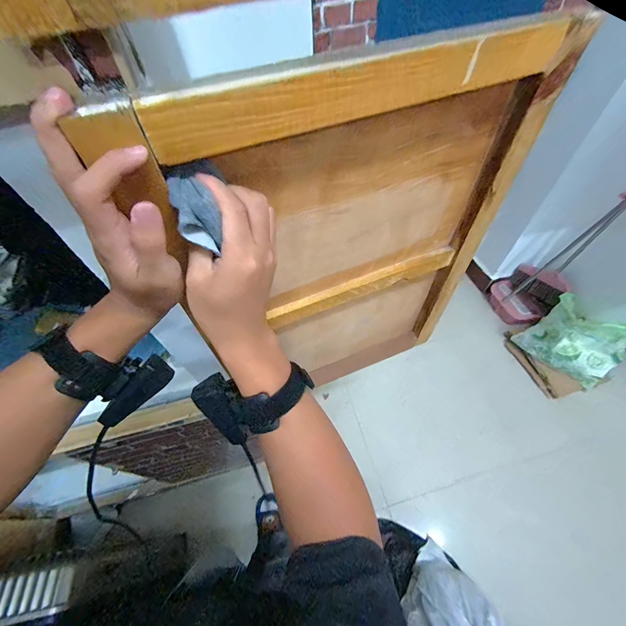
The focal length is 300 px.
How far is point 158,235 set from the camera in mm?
200

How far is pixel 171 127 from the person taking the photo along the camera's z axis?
181 millimetres

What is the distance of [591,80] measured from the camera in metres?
0.94

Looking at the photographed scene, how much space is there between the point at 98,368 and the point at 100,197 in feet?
0.48

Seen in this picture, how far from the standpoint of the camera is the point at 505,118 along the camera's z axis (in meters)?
0.30

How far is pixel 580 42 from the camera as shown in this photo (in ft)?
0.80

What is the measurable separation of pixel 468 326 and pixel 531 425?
530 millimetres

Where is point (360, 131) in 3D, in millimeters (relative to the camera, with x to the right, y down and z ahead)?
(42, -159, 253)

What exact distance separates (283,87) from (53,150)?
14.4 cm

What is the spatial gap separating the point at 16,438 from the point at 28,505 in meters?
1.22

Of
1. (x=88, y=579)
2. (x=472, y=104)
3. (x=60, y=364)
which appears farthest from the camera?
(x=88, y=579)

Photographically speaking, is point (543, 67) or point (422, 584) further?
point (422, 584)

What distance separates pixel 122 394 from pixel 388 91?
344mm

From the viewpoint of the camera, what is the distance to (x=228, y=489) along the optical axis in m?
1.26

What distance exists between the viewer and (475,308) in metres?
1.66

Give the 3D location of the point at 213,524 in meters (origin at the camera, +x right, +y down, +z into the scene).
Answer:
(-0.393, 0.826, 1.201)

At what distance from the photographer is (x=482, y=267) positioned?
5.342 ft

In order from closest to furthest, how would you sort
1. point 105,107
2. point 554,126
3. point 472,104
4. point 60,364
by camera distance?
point 105,107, point 60,364, point 472,104, point 554,126

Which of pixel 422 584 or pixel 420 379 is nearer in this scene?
pixel 422 584

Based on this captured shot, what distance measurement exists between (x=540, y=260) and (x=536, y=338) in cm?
42.7

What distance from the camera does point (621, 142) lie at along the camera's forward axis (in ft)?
3.20

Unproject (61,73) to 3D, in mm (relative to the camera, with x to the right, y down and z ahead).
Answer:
(-146, -139, 162)

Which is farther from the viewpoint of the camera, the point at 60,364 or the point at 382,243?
the point at 382,243
